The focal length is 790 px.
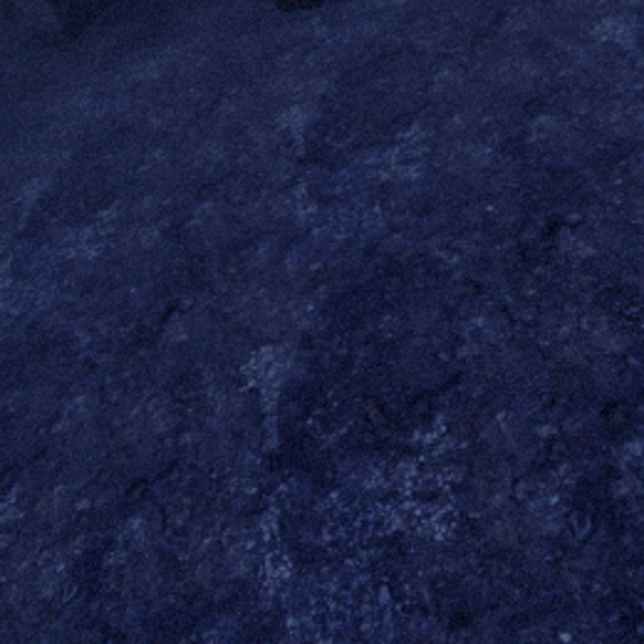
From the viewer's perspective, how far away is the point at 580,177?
6.29 metres

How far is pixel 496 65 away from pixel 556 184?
6.45ft

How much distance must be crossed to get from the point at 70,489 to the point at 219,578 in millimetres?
1563

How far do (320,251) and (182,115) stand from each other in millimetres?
3431

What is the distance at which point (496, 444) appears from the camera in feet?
16.8

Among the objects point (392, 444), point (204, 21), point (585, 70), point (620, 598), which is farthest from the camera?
point (204, 21)

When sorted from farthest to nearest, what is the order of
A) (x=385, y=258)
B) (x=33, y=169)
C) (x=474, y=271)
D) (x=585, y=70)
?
(x=33, y=169), (x=585, y=70), (x=385, y=258), (x=474, y=271)

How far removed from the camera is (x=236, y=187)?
7.87 meters

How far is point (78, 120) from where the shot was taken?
10.0 metres

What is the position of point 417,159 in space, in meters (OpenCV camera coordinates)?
(0.88, -1.53, 7.15)

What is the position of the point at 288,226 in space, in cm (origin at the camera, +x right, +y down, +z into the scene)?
(-30, -91, 719)

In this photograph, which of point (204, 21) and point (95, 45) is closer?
point (204, 21)

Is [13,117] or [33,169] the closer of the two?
[33,169]

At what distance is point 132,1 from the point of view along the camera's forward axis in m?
12.1

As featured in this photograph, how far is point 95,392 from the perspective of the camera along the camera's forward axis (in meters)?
6.69

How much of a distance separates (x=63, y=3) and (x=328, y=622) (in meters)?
10.2

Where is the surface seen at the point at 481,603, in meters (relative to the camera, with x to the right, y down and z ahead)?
(0.88, 1.50, 4.55)

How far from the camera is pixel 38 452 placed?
255 inches

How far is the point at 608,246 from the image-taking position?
18.9ft

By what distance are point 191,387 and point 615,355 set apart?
124 inches

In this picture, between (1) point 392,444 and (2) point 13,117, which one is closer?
(1) point 392,444

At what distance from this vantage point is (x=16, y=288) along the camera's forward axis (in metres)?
8.06

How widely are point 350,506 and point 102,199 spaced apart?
16.2 ft
